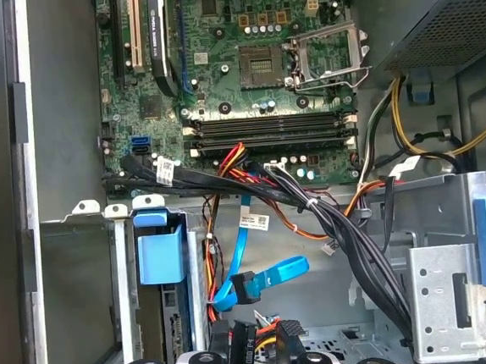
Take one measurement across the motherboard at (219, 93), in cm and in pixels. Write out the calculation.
Actual size ≈ 24.2 cm
Edge pixels: (101, 93), (353, 93)
Size in the image = 353 − 101 = 252 px
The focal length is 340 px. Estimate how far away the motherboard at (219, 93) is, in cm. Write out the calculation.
Depth = focal length × actual size / size in the image = 340 × 24.2 / 252 = 32.7 cm
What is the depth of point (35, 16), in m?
0.213
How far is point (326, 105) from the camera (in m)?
0.323
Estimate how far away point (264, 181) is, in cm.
26.7
